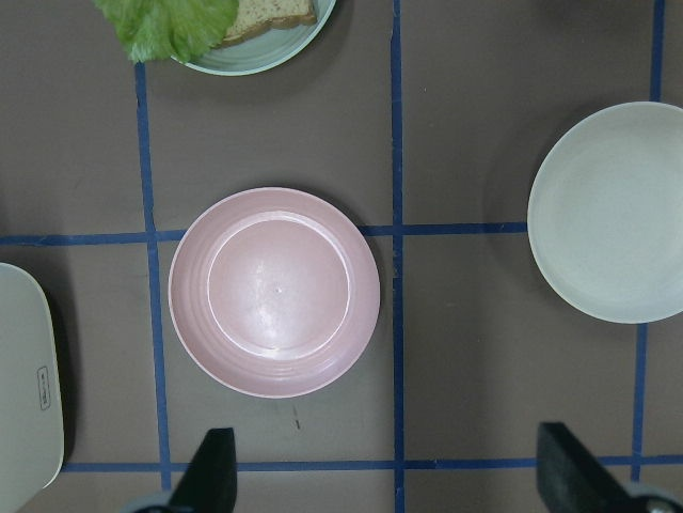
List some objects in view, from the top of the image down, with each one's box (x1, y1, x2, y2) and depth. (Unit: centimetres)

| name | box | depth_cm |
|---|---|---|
| green lettuce leaf | [93, 0, 239, 62] | 43.5 |
| light green plate | [186, 0, 335, 76] | 45.7 |
| white bowl | [528, 102, 683, 324] | 47.0 |
| pink plate | [169, 188, 380, 398] | 48.8 |

